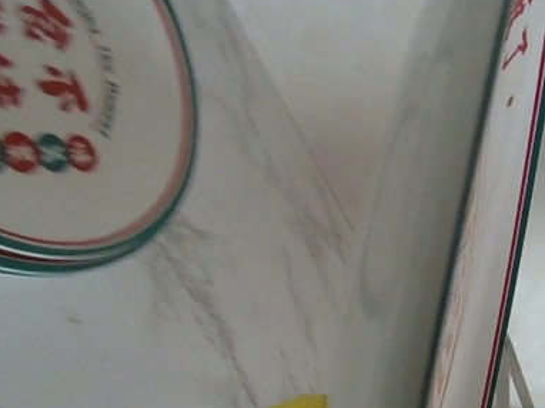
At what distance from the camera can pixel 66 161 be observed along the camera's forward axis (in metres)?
0.248

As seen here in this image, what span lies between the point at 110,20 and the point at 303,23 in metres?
0.187

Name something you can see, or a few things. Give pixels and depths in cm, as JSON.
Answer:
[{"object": "red-lettered plate", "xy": [26, 86], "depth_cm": 24.3}]

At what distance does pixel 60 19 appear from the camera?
0.871 feet

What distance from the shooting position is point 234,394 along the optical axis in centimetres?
34.9

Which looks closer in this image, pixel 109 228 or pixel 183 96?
pixel 109 228

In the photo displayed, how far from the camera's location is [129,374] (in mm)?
283

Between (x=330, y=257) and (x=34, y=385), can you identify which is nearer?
(x=34, y=385)

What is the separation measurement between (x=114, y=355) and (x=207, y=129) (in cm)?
16.8

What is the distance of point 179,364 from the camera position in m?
0.314

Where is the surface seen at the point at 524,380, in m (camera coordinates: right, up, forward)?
(0.310, -0.217, 0.642)

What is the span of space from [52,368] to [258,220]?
19.7 centimetres

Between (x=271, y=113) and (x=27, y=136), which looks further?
(x=271, y=113)

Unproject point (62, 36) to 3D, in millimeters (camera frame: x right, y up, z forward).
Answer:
(-91, 73, 264)

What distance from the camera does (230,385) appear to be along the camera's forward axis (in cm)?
34.8

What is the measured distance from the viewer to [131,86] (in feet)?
0.953

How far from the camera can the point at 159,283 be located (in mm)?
315

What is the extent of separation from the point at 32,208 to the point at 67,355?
0.074 metres
